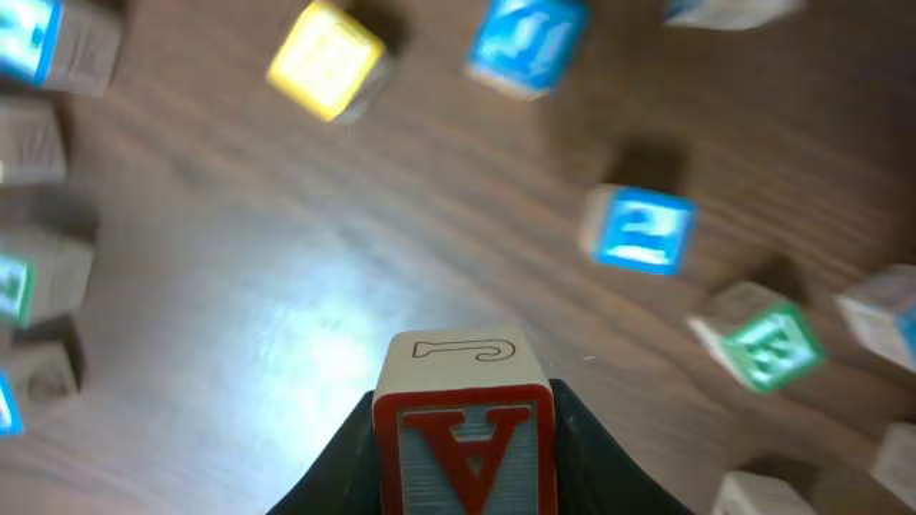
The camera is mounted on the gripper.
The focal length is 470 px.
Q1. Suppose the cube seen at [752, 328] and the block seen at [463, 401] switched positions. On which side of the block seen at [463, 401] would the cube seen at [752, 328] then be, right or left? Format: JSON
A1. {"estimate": "left"}

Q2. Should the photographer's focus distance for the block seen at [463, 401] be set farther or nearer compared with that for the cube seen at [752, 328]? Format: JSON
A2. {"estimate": "nearer"}

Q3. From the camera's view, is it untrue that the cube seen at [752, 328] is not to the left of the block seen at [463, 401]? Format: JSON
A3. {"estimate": "no"}

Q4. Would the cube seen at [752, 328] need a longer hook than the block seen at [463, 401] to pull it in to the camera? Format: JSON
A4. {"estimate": "yes"}

